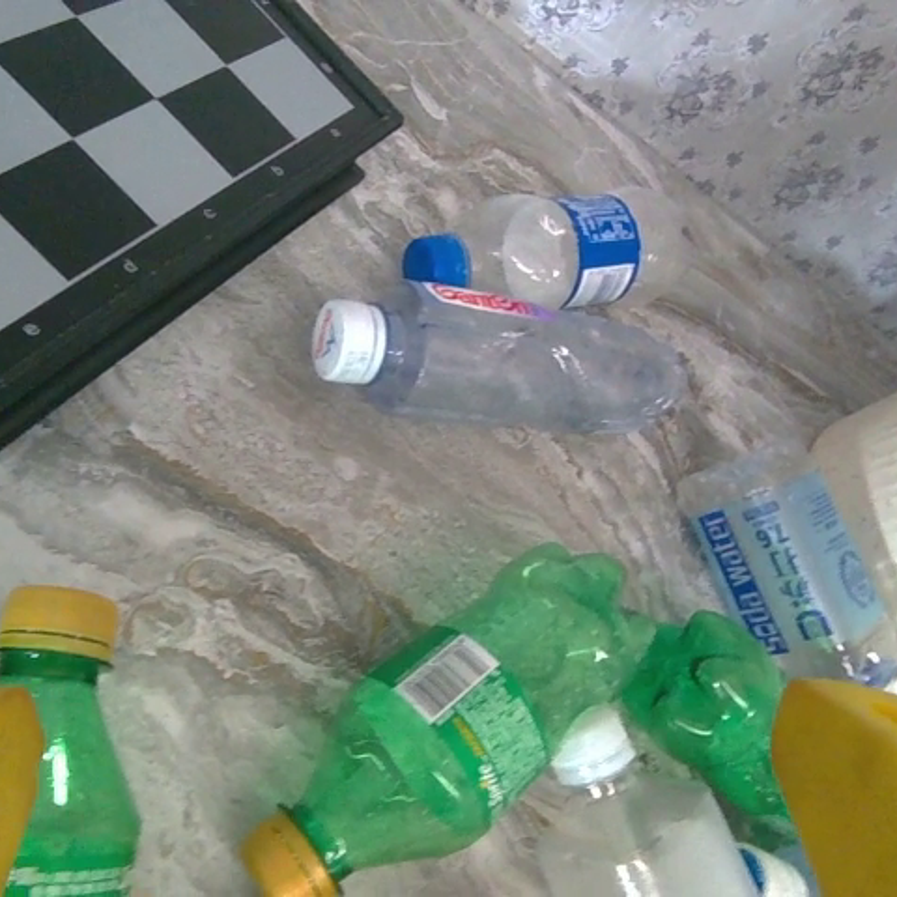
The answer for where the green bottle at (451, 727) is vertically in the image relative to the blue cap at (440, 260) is down.
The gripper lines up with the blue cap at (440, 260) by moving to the right.
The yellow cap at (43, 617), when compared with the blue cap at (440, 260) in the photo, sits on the left.
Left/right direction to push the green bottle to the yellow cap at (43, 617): left.
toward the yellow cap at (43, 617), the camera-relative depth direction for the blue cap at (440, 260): closer
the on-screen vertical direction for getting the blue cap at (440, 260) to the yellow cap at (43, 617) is down
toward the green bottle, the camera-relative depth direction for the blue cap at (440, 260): closer
